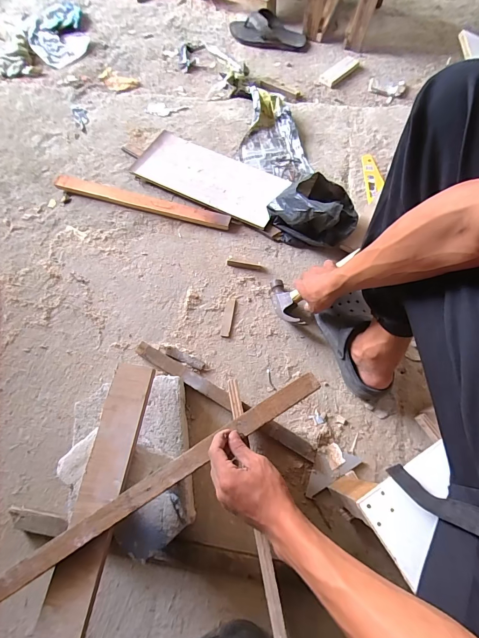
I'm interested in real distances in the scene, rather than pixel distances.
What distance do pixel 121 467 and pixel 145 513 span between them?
0.075 meters

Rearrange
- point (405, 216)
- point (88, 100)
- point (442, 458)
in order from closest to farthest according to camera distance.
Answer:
point (405, 216), point (442, 458), point (88, 100)

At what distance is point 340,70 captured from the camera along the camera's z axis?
3.562ft

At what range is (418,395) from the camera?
674 mm

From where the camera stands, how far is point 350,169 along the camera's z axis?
891mm

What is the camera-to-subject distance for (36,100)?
97.7 cm

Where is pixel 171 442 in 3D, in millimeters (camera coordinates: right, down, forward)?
(-122, 221, 577)

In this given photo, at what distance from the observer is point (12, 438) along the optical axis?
0.650 metres

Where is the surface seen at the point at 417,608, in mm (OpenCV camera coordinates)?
(144, 234, 263)

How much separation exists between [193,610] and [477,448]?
1.743 ft

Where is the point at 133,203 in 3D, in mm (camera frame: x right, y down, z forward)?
(-273, -298, 833)

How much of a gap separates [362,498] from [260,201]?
2.205ft

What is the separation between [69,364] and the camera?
0.700 metres

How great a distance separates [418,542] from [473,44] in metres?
1.298

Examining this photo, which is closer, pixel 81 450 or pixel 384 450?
pixel 81 450

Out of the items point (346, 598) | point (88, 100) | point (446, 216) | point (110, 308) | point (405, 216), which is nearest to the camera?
point (346, 598)

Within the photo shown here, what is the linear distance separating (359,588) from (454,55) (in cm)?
160.9

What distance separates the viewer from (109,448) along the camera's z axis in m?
0.492

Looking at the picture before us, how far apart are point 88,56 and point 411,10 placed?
1.236m

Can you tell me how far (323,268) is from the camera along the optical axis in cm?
60.8

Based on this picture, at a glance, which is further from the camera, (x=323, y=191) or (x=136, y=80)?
(x=136, y=80)

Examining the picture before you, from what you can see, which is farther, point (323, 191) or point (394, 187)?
point (323, 191)

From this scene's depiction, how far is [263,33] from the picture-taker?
3.642ft
